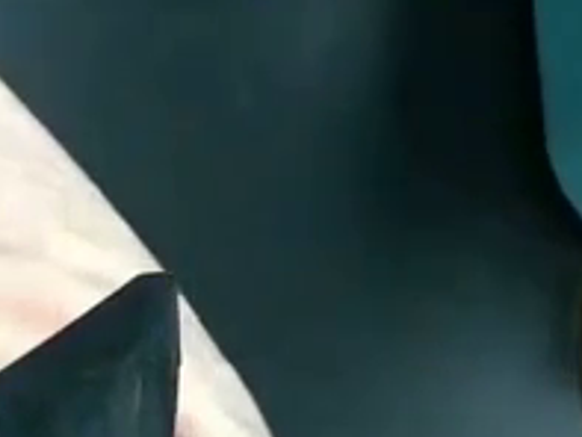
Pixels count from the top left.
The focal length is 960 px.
measured depth of the surface at (196, 163): 320mm
farther item, the surface at (125, 341) vs the surface at (270, 287): the surface at (270, 287)
Euclidean distance the surface at (347, 228) to the surface at (432, 152): 53mm
more remote of the surface at (432, 152) and the surface at (166, 187): the surface at (432, 152)
depth of the surface at (320, 125): 348mm
lens-to-surface at (347, 228) distance: 341mm
